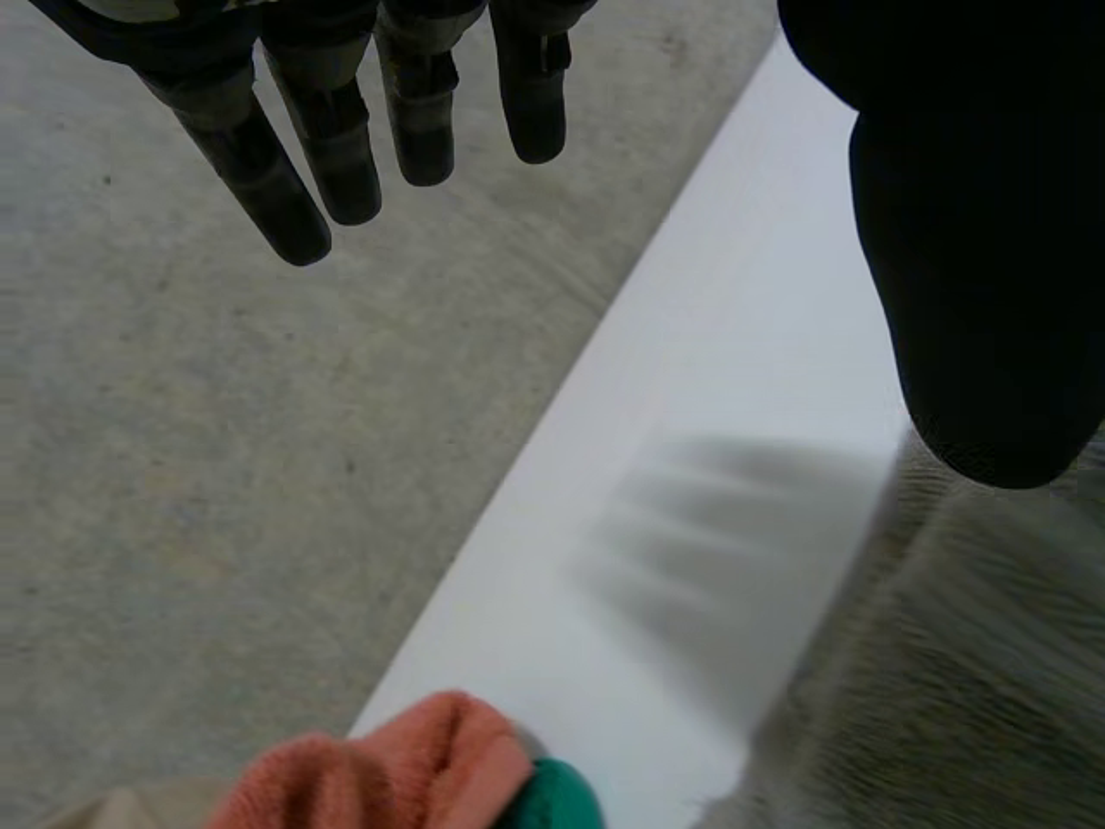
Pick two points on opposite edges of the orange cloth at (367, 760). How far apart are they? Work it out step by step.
Physical size ≈ 8.3 cm
Endpoints: (256, 760), (529, 760)
Size in the image = 529 − 256 = 273 px
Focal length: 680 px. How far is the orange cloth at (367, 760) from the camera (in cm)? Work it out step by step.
Depth = focal length × physical size / size in the image = 680 × 8.3 / 273 = 20.7 cm
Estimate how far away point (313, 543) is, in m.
0.459
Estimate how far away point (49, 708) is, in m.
0.405
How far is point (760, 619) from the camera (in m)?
0.220
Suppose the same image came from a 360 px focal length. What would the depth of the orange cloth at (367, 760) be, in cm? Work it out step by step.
Depth = focal length × physical size / size in the image = 360 × 8.3 / 273 = 10.9 cm
